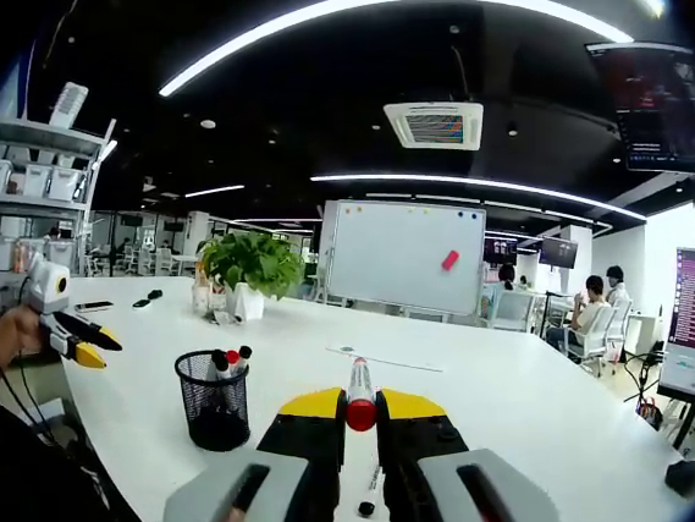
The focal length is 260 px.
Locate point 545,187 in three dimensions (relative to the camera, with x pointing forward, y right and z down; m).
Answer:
(3.236, 3.286, -1.278)

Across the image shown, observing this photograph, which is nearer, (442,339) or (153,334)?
(153,334)

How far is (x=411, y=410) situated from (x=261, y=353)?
0.53 meters

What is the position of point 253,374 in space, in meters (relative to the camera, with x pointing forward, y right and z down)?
(0.430, -0.179, 0.213)

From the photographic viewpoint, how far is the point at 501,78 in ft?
5.10

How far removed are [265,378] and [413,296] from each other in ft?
3.66

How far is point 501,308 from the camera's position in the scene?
2368 mm

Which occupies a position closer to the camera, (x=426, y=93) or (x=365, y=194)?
(x=426, y=93)

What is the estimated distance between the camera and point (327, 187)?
4.91 metres

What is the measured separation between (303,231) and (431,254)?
3872 mm

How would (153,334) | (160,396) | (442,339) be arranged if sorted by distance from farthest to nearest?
(442,339), (153,334), (160,396)

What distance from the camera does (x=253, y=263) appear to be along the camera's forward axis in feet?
2.49

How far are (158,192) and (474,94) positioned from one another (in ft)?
21.00

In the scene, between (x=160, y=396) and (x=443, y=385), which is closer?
(x=160, y=396)

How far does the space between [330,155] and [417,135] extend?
159.9cm

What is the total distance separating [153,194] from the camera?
469.8cm

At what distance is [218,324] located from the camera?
2.301 feet

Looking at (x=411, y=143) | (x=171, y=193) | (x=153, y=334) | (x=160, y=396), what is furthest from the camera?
(x=171, y=193)

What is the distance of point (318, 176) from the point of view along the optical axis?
4.59 meters

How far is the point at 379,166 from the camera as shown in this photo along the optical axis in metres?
3.97

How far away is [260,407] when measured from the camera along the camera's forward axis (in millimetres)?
322

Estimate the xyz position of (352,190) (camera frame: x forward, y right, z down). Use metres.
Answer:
(4.920, 0.095, -1.390)

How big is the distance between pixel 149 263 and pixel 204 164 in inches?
114.26
